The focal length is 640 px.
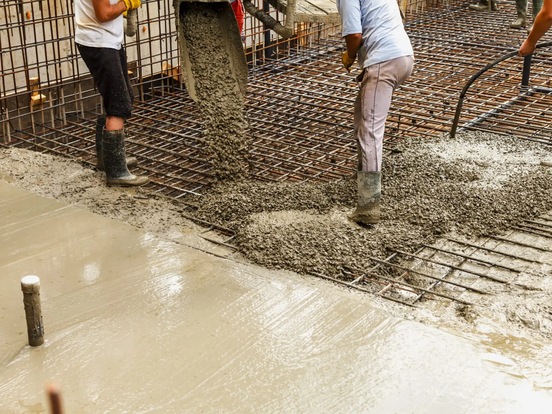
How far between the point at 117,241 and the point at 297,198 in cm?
107

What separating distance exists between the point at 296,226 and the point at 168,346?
1105 millimetres

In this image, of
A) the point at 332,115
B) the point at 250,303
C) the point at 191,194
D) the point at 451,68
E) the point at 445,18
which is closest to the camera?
the point at 250,303

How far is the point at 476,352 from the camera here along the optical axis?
249 cm

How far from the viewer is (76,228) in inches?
142

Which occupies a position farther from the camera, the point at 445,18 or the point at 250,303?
the point at 445,18

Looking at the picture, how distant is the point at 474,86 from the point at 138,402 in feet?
17.0

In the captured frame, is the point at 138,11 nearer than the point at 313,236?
No

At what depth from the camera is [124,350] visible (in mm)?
2530

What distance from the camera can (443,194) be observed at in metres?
3.84

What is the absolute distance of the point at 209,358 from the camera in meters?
2.47

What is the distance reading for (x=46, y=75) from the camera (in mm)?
5820

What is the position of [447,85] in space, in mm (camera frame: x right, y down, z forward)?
(1694, -1205, 6337)

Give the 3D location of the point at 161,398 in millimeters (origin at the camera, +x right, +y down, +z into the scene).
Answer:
(-402, 675, 2257)

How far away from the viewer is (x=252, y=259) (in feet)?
10.6

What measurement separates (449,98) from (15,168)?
3747 mm

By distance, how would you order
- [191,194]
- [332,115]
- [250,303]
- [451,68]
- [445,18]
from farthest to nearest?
[445,18]
[451,68]
[332,115]
[191,194]
[250,303]

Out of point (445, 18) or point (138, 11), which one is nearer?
point (138, 11)

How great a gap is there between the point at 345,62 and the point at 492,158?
1.45 metres

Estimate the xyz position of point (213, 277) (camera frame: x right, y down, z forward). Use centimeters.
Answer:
(-30, 34, 308)

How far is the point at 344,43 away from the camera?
7.79m

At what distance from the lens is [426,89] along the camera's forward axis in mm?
6193

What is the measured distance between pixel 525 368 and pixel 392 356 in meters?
0.49
